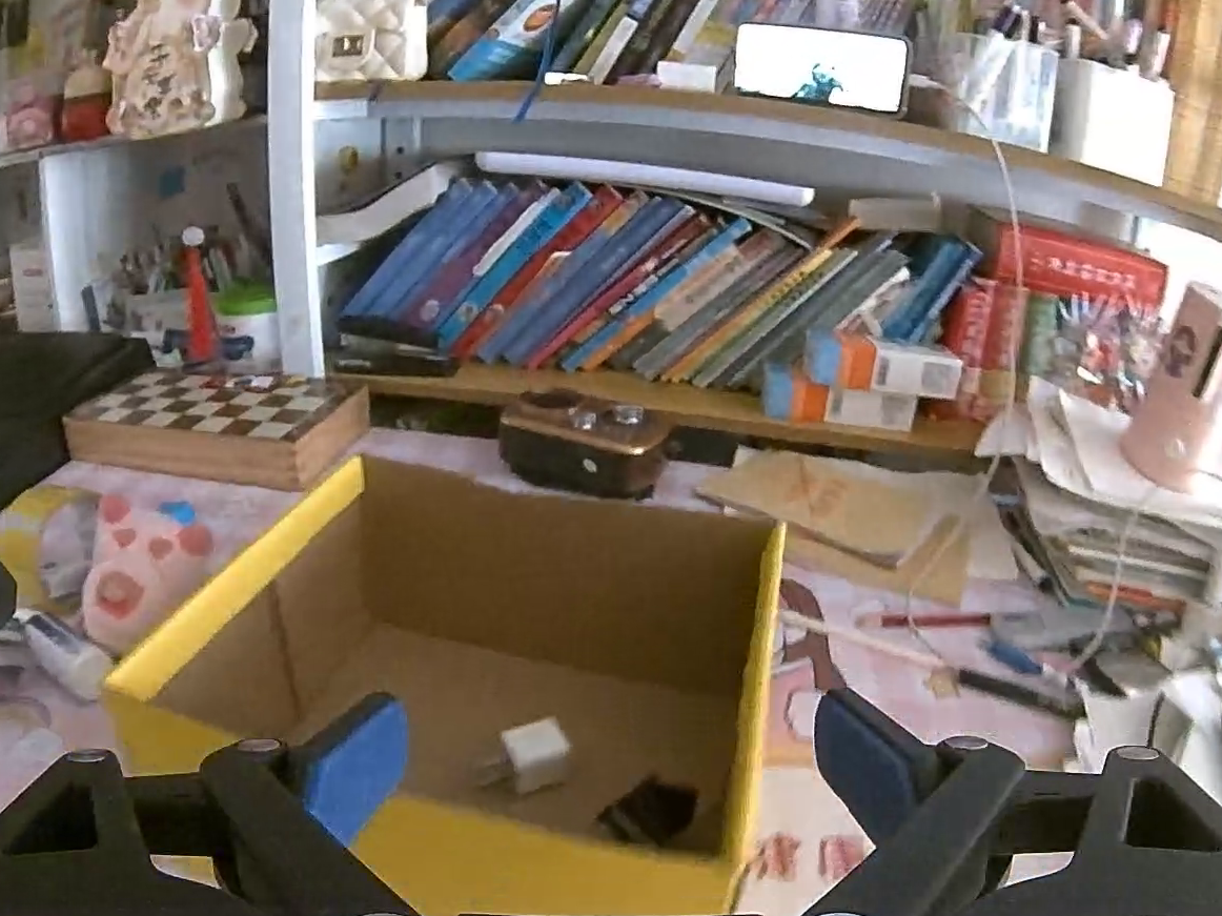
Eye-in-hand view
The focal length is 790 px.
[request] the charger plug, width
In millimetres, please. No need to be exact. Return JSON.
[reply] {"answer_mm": 32}
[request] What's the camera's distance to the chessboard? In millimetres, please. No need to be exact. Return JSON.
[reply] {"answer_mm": 649}
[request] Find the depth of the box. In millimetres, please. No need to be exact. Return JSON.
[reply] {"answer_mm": 323}
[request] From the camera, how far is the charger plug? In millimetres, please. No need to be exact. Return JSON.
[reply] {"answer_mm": 361}
